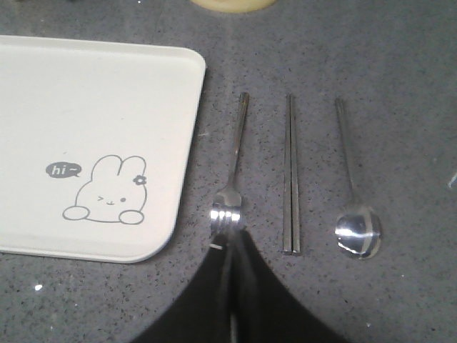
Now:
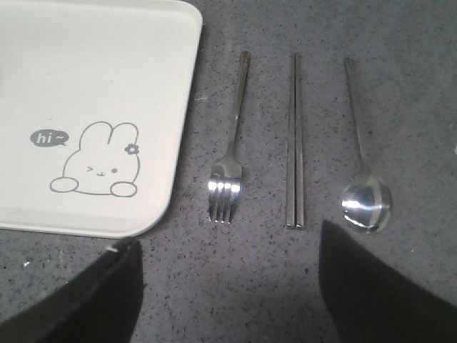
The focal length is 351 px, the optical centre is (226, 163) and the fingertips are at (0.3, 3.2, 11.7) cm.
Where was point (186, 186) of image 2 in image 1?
[189, 214]
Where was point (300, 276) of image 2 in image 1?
[297, 300]
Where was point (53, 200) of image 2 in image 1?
[66, 227]
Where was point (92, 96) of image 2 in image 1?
[104, 132]
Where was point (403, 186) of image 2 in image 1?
[392, 215]
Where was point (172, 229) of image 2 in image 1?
[176, 255]
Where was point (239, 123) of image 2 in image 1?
[238, 157]
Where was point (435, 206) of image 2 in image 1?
[422, 234]
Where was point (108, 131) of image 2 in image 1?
[118, 164]
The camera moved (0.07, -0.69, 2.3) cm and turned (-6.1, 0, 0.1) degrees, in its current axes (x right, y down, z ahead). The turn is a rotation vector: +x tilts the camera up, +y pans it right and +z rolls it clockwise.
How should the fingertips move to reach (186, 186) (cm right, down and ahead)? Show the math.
Same point in image 1: (189, 214)
Lens distortion: small
Corrected for the turn = (189, 214) rotated by (6.1, 0, -0.1) degrees = (189, 176)
Disparity in y = 176 - 186 = -10 px
Pixels from centre = 176 - 163 = 13 px
Depth = (focal length · move down - pixels from centre · move ahead) / disparity = (351 · (-0.69) - 13 · 2.3) / (-10) = (-242.19 - 29.9) / (-10) = -272.09 / (-10) = 27.2 cm
Right of the camera = (x - centre x) · depth / focal length = (186 - 226) · 27.2 / 351 = -3.1 cm
Down from the camera = (y - centre y) · depth / focal length = (186 - 163) · 27.2 / 351 = 1.8 cm
Offset = (right, down, depth) - fingertips = (-3.1, 1.8, 27.2) - (0.3, 3.2, 11.7) = (-3.4, -1.4, 15.5) cm
Between the fingers? no
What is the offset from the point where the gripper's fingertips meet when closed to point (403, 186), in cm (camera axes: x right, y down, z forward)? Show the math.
Same point in image 1: (392, 215)
Lens distortion: small
Corrected for the turn = (392, 215) rotated by (6.1, 0, -0.1) degrees = (390, 177)
Disparity in x = 390 - 403 = -13 px
Pixels from centre = 390 - 226 = 164 px
Depth = (focal length · move right - pixels from centre · move ahead) / disparity = (351 · 0.07 - 164 · 2.3) / (-13) = (24.57 - 377.2) / (-13) = -352.63 / (-13) = 27.1 cm
Right of the camera ≈ 13.5 cm
Down from the camera ≈ 1.8 cm
Offset = (right, down, depth) - fingertips = (13.5, 1.8, 27.1) - (0.3, 3.2, 11.7) = (13.2, -1.4, 15.4) cm
Between the fingers? no
